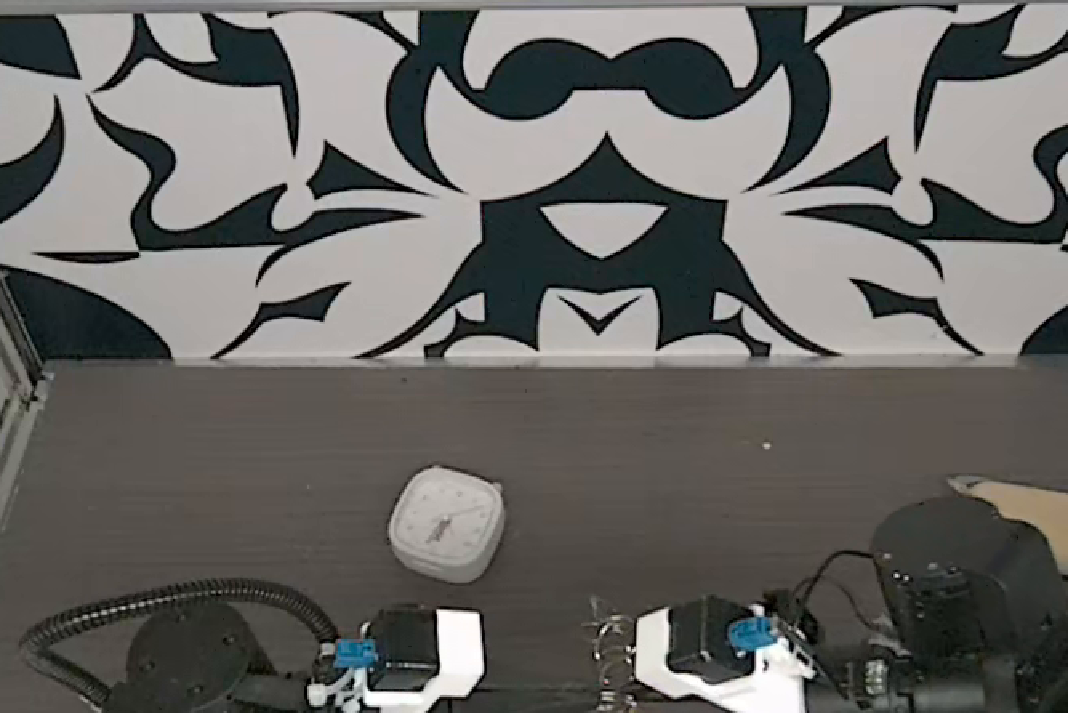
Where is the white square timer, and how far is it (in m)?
(445, 523), 1.068 m
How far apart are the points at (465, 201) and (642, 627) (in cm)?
67.7
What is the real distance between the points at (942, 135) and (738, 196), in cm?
18.6
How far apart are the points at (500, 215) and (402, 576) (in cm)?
35.1
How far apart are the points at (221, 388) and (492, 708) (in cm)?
76.0
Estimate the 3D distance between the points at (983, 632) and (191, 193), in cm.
86.9
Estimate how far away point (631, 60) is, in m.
1.016
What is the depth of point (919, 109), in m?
1.063
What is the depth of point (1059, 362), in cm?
125.8
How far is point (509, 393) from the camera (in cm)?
124.4
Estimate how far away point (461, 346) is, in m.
1.259
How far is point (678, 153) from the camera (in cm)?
109.1
